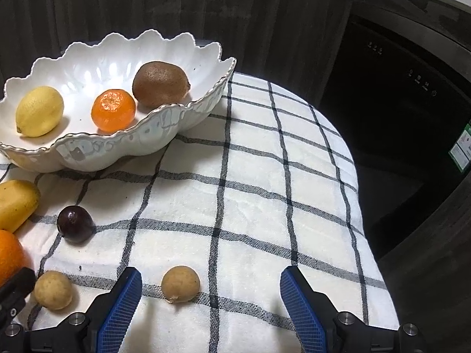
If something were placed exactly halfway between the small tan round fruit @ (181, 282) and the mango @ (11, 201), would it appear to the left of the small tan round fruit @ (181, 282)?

yes

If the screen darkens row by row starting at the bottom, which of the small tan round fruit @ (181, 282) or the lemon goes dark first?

the small tan round fruit

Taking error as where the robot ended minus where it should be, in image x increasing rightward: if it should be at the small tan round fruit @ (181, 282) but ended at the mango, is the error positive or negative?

negative

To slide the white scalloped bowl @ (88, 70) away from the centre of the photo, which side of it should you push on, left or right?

right

